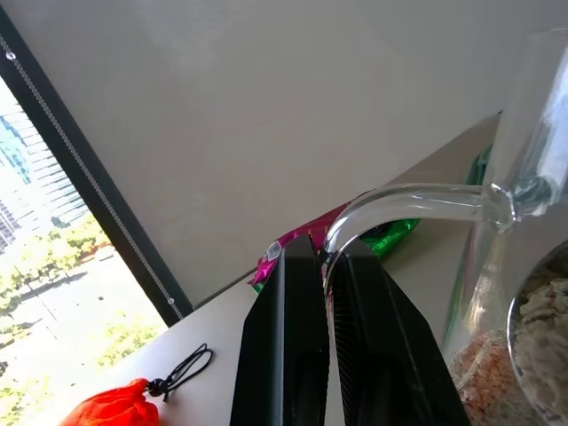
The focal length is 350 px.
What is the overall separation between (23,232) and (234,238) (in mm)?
620

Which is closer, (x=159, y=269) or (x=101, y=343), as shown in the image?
(x=159, y=269)

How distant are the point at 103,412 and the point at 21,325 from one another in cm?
87.3

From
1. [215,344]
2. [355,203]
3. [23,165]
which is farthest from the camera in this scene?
[23,165]

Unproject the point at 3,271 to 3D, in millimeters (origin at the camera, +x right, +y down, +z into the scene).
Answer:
(-717, 147, 874)

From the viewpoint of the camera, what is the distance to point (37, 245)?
2.940 ft

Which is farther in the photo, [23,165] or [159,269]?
[23,165]

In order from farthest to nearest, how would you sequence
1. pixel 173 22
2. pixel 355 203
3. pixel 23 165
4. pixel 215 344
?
1. pixel 23 165
2. pixel 173 22
3. pixel 215 344
4. pixel 355 203

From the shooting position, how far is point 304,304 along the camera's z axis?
6.5cm

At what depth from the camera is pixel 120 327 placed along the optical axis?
1.005 meters

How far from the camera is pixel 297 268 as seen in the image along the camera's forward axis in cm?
7.3

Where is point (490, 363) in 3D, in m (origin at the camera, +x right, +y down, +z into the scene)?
(0.051, 0.038, 0.086)

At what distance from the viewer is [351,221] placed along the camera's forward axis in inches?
3.29

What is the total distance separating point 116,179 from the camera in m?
0.586

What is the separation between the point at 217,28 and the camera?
59.8 cm

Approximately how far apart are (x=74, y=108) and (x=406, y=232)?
1.741 feet

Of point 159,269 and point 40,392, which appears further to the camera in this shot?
point 40,392

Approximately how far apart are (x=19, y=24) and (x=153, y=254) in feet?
1.341

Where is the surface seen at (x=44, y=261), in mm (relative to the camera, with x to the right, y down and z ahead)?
(-635, 126, 909)

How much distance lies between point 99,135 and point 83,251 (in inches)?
19.95

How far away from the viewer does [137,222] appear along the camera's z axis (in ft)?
2.022

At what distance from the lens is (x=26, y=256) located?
88.9cm
